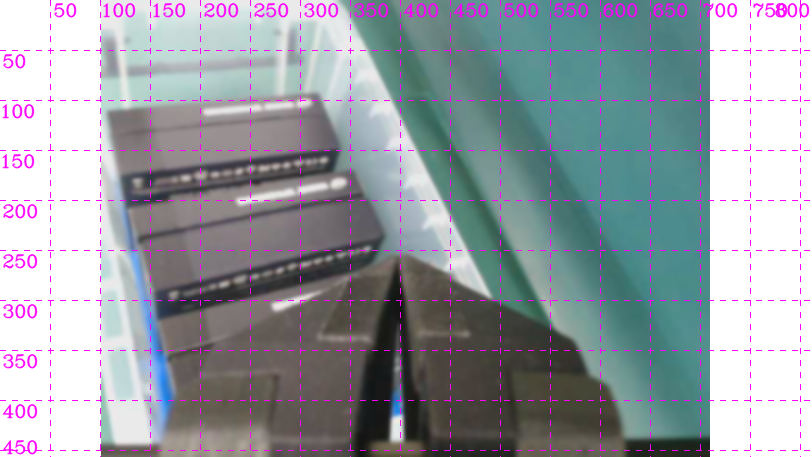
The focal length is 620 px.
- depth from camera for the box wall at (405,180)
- 380 mm.
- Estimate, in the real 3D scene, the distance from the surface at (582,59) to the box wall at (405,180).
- 230 mm.
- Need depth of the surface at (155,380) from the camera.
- 313 mm.
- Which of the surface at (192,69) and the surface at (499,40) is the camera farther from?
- The surface at (499,40).
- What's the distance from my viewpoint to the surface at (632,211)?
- 484 mm.
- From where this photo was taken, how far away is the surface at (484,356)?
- 85 mm.
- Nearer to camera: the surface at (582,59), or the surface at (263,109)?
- The surface at (263,109).
